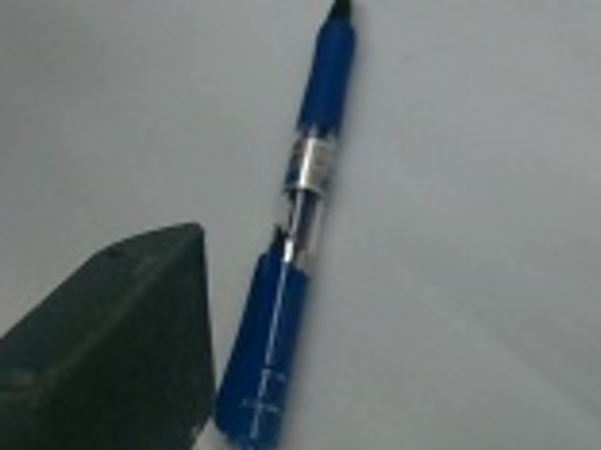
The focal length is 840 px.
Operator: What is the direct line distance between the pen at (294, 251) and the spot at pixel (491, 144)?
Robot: ~62 millimeters
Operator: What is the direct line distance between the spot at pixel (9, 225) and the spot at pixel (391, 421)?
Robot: ~120 millimeters
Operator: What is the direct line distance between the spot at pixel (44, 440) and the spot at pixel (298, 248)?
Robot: ~145 millimeters
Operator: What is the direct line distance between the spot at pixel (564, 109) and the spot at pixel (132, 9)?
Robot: ~142 millimeters
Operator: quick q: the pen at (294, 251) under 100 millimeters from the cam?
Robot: no
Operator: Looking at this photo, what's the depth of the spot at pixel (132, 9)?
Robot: Close to 280 millimeters.
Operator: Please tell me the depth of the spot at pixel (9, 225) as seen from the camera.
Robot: Maybe 244 millimeters.
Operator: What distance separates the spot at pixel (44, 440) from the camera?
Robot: 68 millimeters.
